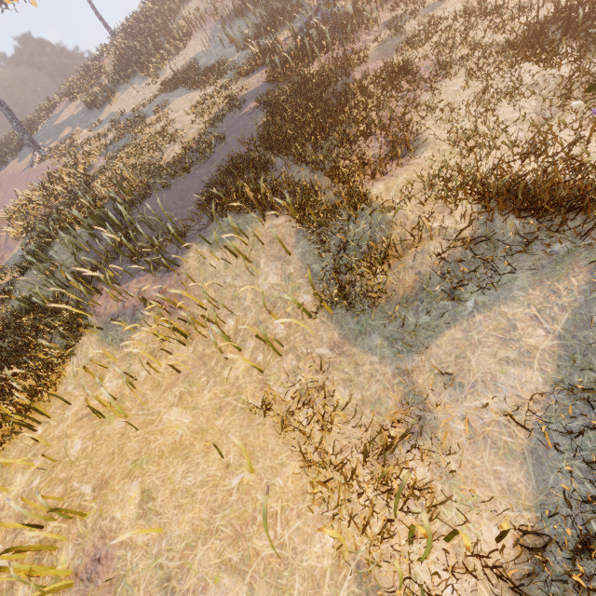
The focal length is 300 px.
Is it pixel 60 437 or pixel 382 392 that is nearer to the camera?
pixel 382 392

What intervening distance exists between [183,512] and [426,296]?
544 centimetres

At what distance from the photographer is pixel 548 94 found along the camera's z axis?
7.28 meters

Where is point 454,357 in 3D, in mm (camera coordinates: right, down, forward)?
(2606, 982, 4949)

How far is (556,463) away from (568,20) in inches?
415

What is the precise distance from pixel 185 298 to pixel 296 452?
528 centimetres

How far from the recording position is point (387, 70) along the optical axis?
10.3 m

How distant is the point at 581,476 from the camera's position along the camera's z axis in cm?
388

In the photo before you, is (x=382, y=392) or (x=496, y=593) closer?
(x=496, y=593)

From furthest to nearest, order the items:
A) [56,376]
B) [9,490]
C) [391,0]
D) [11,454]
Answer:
[391,0], [56,376], [11,454], [9,490]

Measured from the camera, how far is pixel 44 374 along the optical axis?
779 centimetres

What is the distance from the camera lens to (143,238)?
10.2 meters

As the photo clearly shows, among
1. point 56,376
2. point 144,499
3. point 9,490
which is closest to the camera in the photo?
point 144,499

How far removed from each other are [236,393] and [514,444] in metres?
4.97

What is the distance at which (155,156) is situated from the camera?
45.8ft

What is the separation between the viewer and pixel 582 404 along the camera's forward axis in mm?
4145

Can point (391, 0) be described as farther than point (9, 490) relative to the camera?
Yes

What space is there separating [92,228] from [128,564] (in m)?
12.1

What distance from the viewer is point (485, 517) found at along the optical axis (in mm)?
3961

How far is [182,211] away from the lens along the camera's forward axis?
1033 centimetres

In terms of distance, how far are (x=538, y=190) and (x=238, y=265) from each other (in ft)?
21.8

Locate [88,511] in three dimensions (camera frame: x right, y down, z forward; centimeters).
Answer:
(-354, 362, 504)

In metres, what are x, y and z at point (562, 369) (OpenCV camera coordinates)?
(3.87, 1.04, 4.36)
